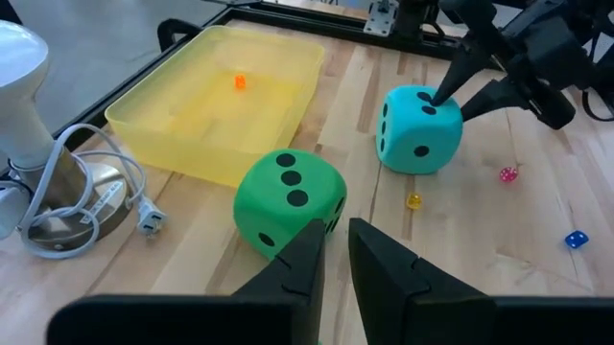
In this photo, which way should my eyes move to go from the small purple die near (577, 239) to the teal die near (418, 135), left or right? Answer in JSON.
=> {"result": "left"}
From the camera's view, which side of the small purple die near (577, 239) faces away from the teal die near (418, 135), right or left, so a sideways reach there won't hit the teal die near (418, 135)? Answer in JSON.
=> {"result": "right"}
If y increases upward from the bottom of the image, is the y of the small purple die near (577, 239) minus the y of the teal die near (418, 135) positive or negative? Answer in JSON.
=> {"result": "negative"}
